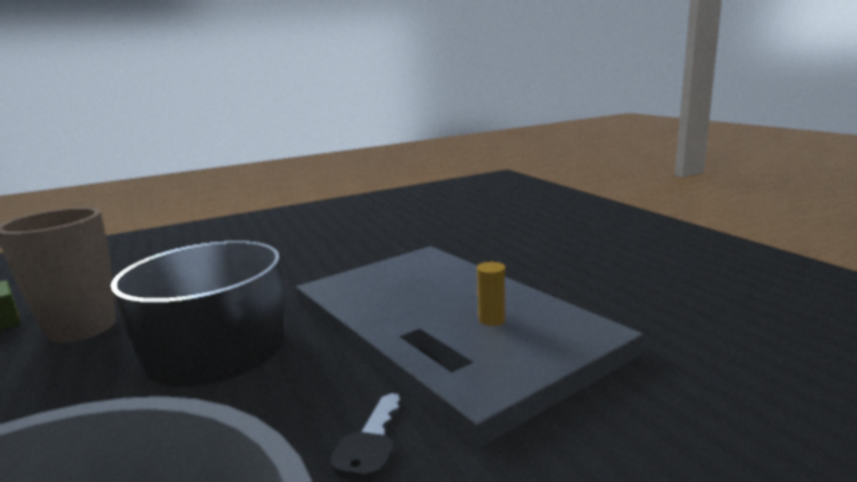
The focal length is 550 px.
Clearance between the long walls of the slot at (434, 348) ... 12 mm
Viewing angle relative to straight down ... 71°
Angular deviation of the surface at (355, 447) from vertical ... 90°
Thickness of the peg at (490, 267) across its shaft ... 13 mm
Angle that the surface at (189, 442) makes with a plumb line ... 7°
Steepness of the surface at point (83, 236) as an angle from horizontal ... 88°
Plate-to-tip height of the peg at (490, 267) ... 28 mm
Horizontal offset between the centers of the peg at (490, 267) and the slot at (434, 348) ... 38 mm
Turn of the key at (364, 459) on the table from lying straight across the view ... 74°
